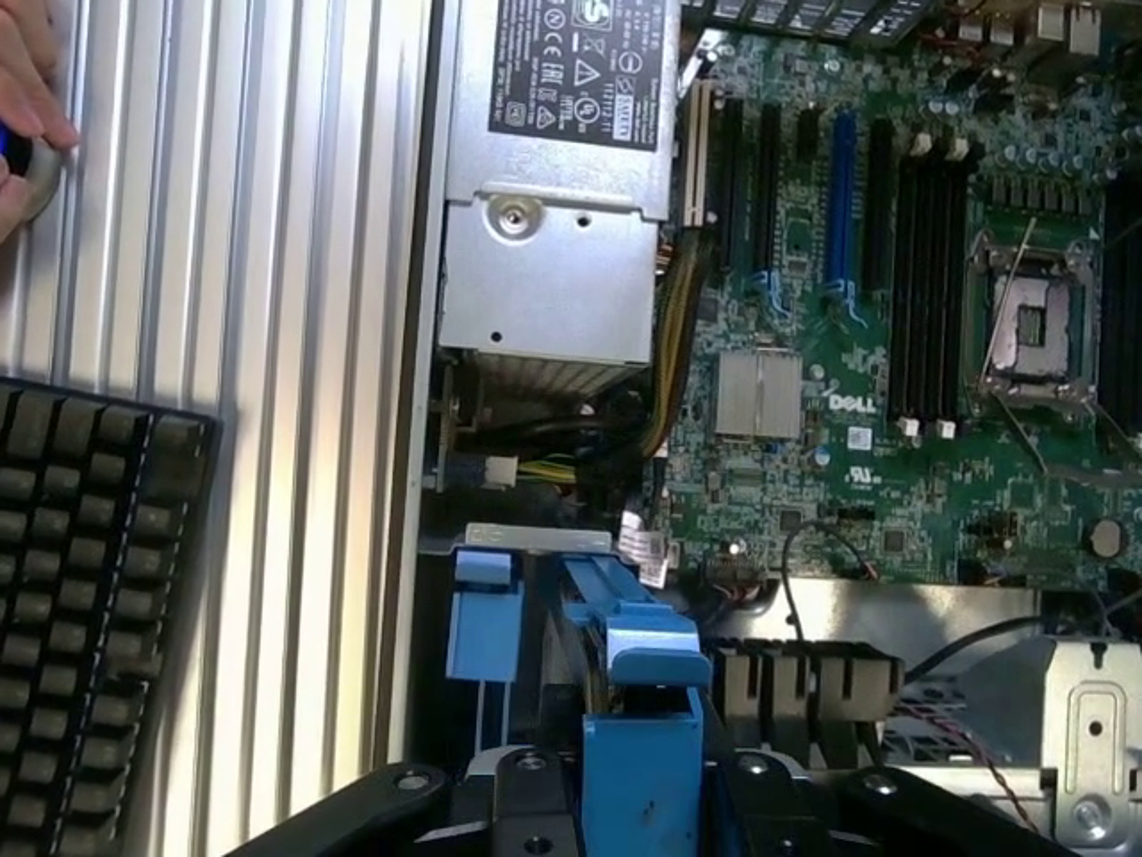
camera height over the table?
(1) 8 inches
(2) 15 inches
(2) 15 inches
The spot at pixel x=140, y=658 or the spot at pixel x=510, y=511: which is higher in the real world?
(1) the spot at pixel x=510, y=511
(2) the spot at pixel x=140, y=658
(1) the spot at pixel x=510, y=511
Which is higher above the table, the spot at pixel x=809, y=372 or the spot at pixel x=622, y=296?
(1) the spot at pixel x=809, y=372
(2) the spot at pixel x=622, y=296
(2) the spot at pixel x=622, y=296
